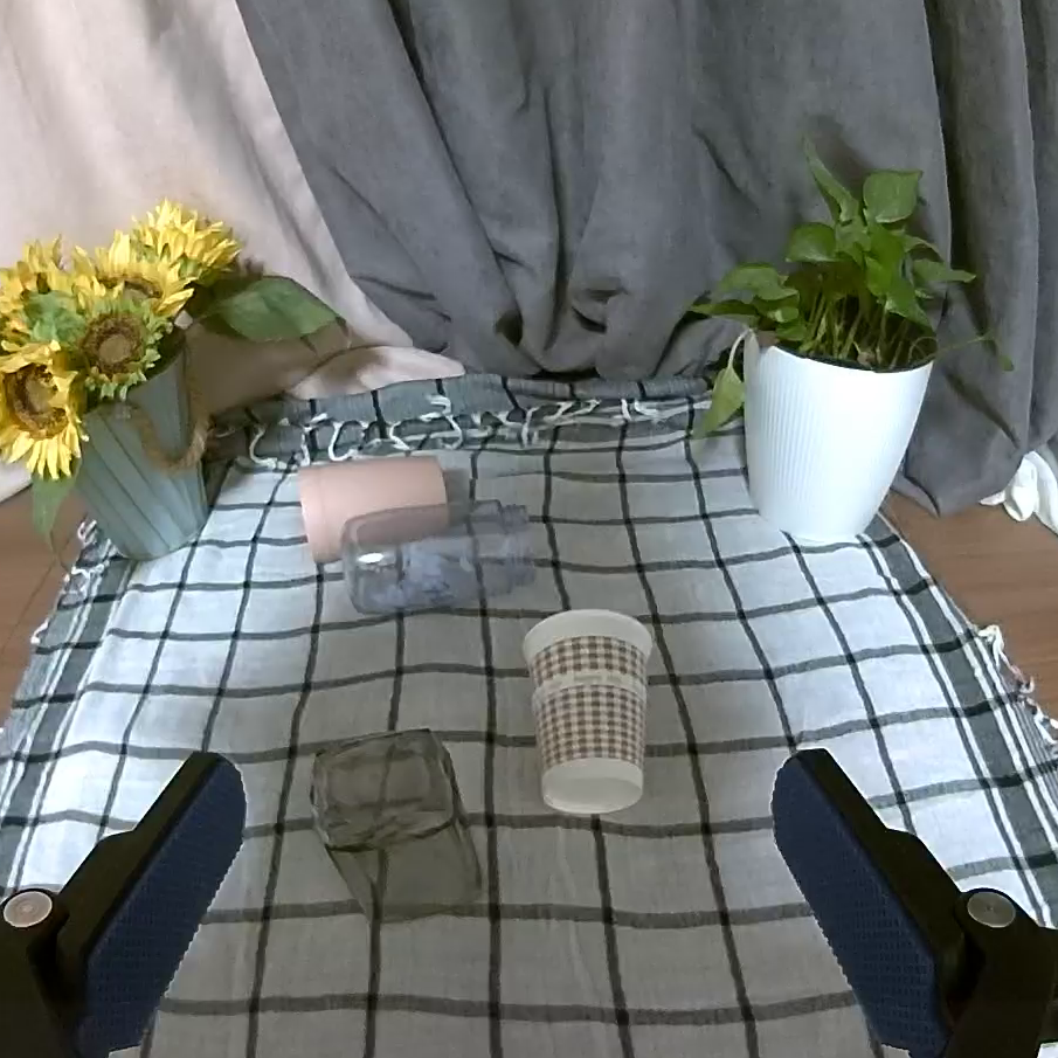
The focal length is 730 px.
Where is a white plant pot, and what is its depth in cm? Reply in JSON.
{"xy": [824, 429], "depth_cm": 43.7}
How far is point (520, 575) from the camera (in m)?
0.475
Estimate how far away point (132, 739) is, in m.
0.414
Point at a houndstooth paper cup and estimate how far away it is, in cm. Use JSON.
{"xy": [585, 656], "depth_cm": 36.5}
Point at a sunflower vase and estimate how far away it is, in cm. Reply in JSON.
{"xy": [136, 471], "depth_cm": 49.6}
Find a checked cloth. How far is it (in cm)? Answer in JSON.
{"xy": [636, 1031], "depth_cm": 27.3}
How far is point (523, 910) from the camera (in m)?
0.325
